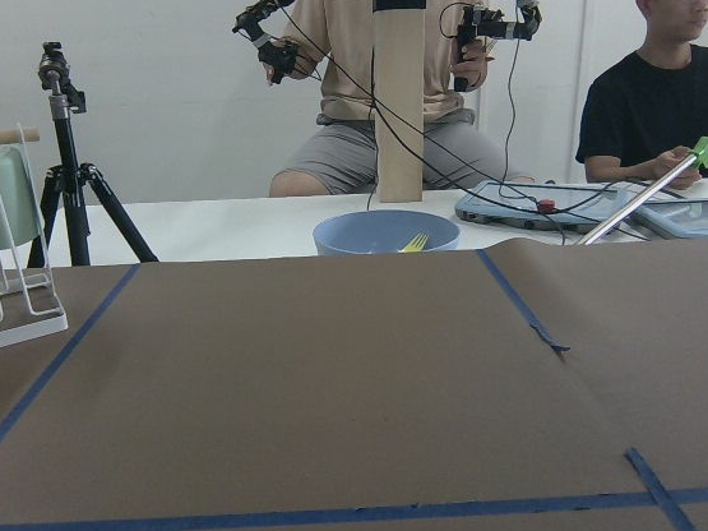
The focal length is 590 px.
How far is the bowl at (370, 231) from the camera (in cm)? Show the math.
True span ~ 19.7 cm
Edges: (313, 234), (458, 227)
Apparent span = sqrt((458 - 313)**2 + (234 - 227)**2) = 145 px
Depth = focal length * true span / apparent span = 590 * 19.7 / 145 = 80.2 cm
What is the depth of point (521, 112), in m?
2.529
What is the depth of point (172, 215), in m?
1.248
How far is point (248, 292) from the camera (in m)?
0.602
